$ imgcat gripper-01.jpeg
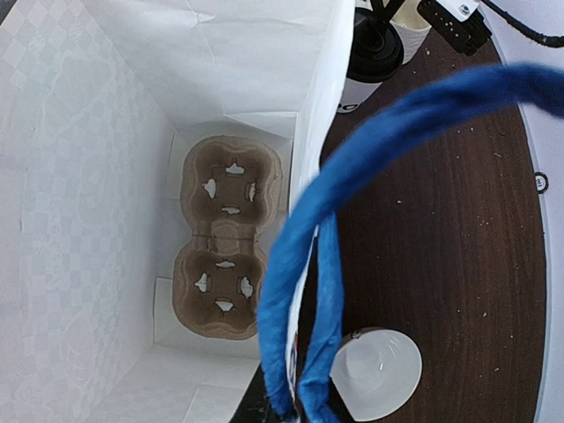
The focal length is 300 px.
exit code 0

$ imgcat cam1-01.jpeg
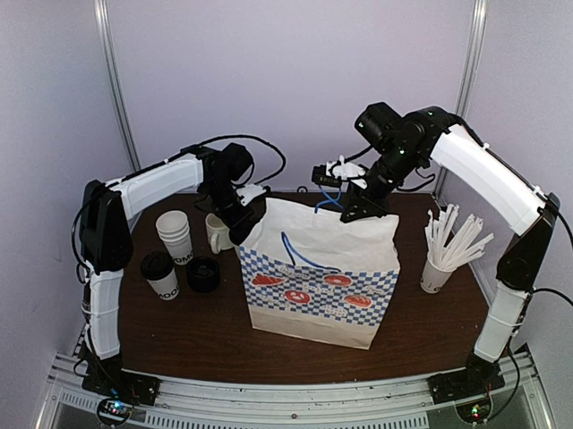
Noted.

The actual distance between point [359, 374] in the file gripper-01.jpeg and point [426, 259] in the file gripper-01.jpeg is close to 6.8 inches.
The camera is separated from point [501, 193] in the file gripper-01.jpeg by 14.9 inches.
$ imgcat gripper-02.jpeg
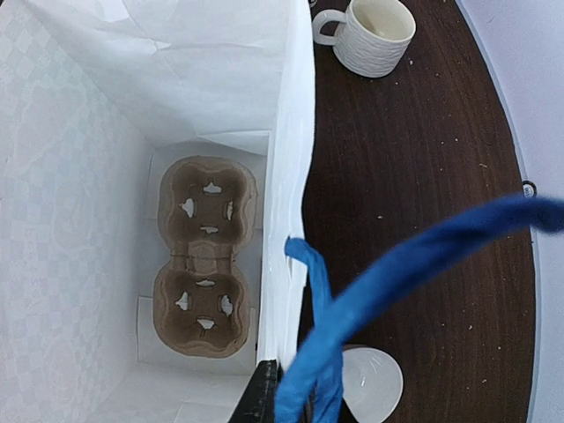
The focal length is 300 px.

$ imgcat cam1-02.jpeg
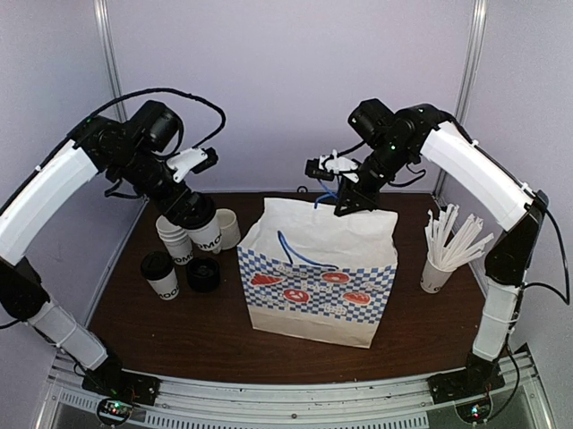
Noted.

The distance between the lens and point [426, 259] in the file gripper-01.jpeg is 14.2 inches.
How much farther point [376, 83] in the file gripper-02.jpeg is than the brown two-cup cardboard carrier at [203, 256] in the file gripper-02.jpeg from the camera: 3.1 inches.
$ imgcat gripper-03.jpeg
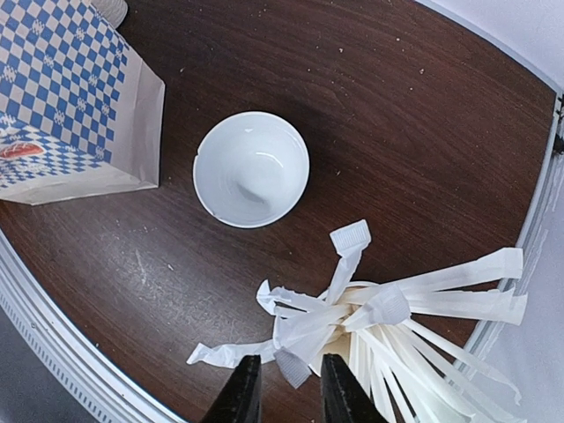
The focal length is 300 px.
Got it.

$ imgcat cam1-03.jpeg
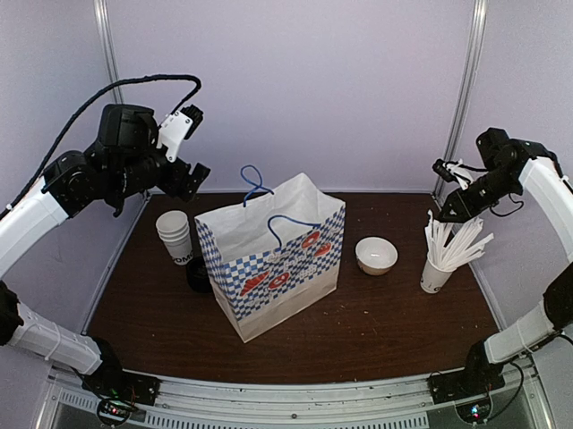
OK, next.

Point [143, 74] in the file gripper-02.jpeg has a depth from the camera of 7.4 inches.
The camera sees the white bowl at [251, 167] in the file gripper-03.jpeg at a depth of 13.3 inches.
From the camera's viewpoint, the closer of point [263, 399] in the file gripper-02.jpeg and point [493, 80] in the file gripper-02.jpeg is point [263, 399] in the file gripper-02.jpeg.
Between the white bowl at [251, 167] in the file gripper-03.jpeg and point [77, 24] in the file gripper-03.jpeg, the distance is 9.6 inches.
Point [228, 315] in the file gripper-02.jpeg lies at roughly 12.8 inches from the camera.
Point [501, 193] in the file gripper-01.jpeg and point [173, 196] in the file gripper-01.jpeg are 18.4 inches apart.
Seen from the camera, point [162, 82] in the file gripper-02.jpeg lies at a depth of 7.9 inches.
